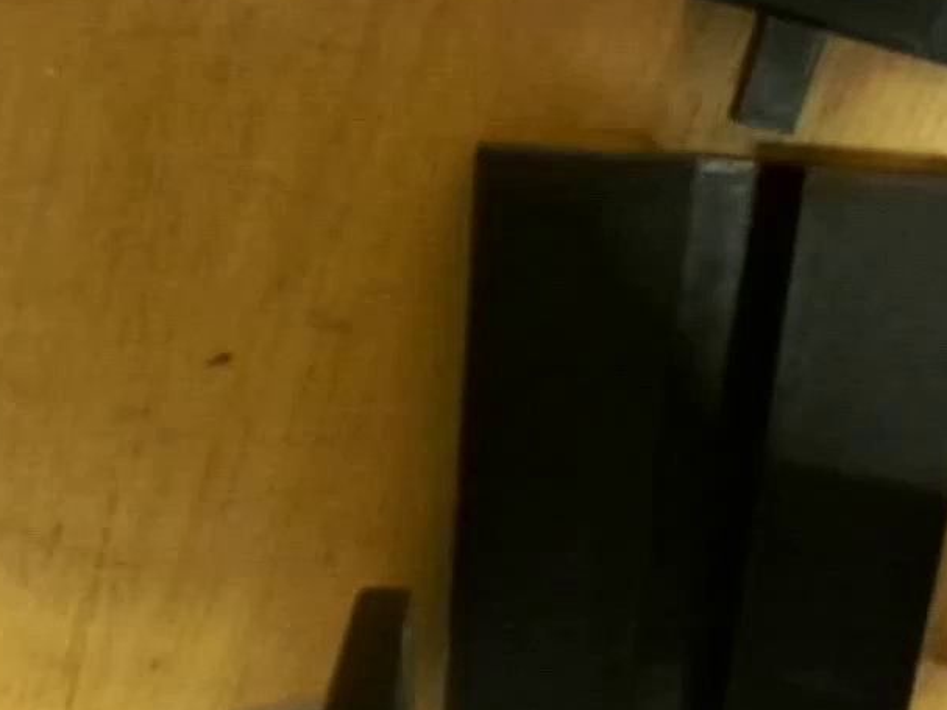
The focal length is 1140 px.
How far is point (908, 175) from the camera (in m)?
0.134
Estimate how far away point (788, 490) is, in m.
0.146
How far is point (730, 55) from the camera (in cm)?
14.1
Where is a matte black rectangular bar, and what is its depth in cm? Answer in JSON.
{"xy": [900, 244], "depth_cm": 13.6}
